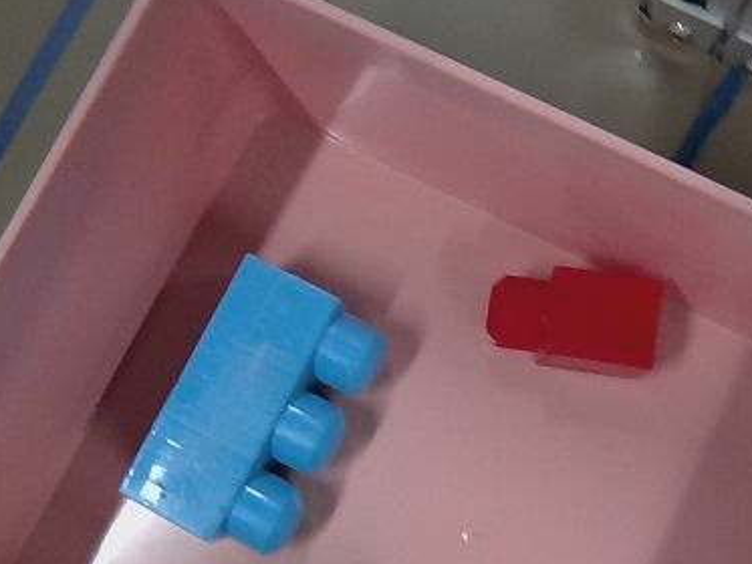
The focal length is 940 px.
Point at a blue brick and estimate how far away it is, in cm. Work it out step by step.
Location: (240, 413)
Opposite edges: (195, 532), (322, 291)
Size in pixels = √((322 − 195)² + (532 − 291)²) = 272 px
Real size ≈ 9.7 cm
Distance = focal length × real size ÷ size in pixels = 940 × 9.7 ÷ 272 = 33.5 cm
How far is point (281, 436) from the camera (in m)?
0.338
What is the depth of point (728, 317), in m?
0.352
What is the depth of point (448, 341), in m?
0.367
